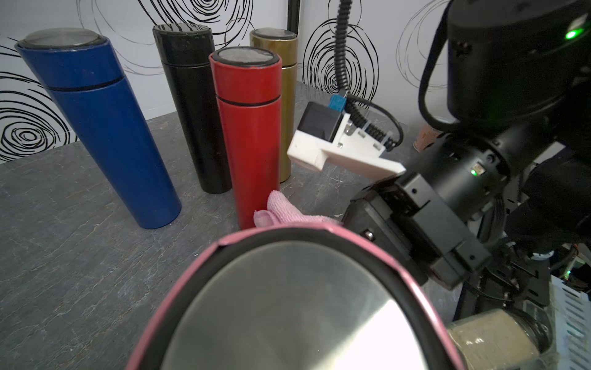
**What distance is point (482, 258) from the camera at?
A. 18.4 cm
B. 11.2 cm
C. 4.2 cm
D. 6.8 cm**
B

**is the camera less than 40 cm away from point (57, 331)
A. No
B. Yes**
B

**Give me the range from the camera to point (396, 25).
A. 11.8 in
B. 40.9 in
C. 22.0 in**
C

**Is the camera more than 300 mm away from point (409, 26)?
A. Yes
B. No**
A

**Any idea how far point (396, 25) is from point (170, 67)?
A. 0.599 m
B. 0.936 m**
A

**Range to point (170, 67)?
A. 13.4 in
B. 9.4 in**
B

